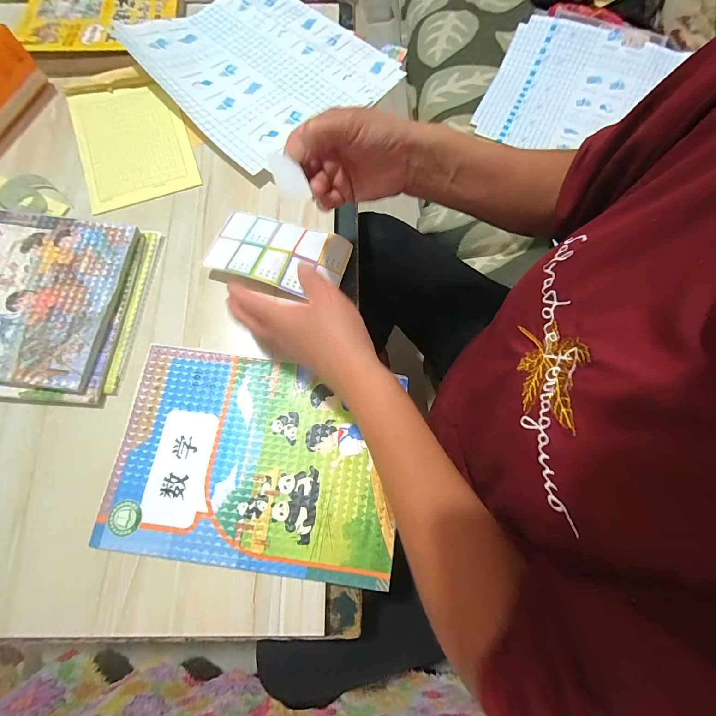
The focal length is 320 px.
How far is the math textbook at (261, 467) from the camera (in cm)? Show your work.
Edges: (105, 488), (395, 532)
Real size: about 26.7 cm
Size in pixels = sqrt((395 - 105)^2 + (532 - 488)^2) = 293 px
Distance from the camera = focal length * real size / size in pixels = 320 * 26.7 / 293 = 29.2 cm
